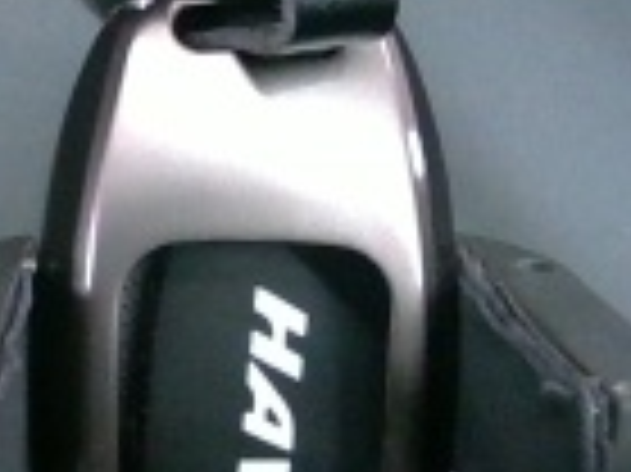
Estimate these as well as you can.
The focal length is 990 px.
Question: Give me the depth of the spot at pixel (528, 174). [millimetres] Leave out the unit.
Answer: 122

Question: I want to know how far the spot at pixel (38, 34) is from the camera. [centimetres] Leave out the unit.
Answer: 11.3

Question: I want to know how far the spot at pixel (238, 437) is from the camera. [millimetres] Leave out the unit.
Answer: 84

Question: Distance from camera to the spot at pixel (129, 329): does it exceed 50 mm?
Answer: Yes

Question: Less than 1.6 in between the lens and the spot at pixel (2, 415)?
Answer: No

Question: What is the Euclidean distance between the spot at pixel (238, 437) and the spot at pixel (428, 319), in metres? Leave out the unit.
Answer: 0.019

